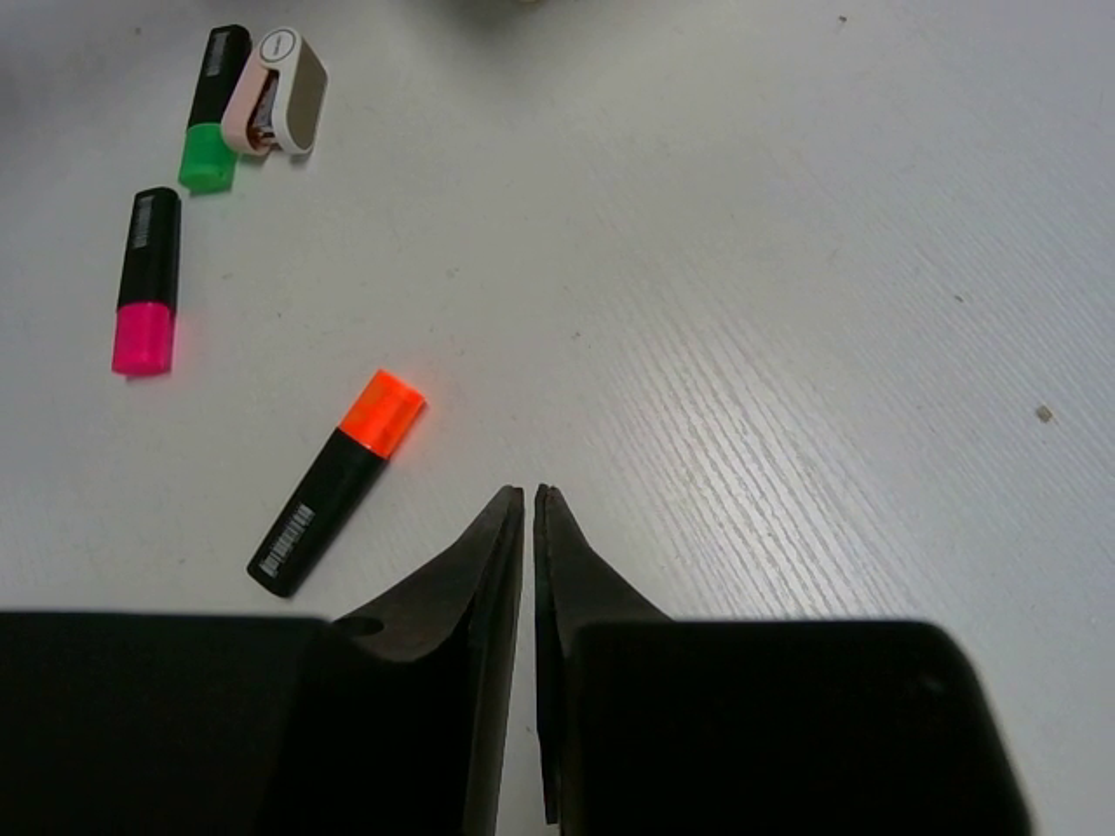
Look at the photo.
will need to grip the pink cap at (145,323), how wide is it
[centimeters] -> 2.6 centimeters
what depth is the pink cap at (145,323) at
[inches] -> 13.1 inches
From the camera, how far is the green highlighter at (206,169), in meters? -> 0.355 meters
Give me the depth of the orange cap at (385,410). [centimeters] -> 29.7 centimeters
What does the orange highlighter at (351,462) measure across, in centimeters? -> 2.5 centimeters
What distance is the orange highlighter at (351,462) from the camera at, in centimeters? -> 29.3 centimeters
